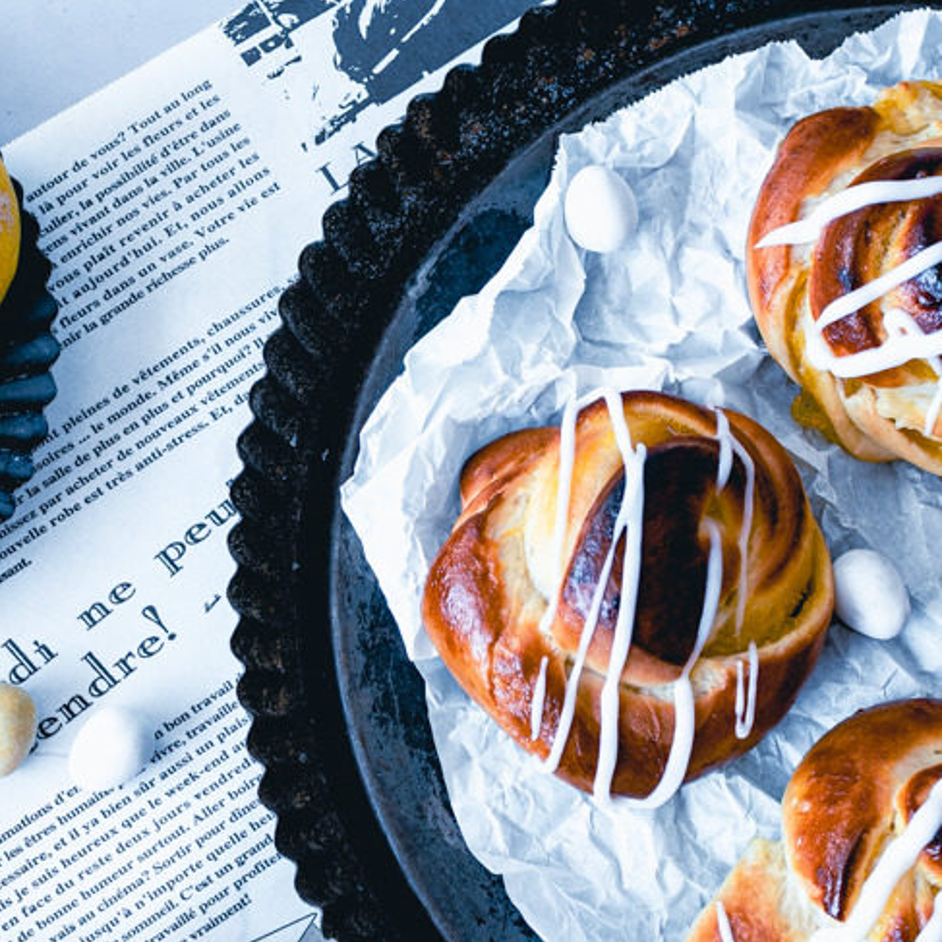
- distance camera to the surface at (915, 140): 54.4 centimeters.
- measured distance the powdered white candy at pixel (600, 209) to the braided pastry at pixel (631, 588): 9.8 centimeters.
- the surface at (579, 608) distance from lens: 51.6 centimeters.
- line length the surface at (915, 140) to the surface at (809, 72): 3.4 centimeters.
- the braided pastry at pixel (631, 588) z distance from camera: 51.1 centimeters.
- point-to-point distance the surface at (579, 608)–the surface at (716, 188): 12.3 centimeters.
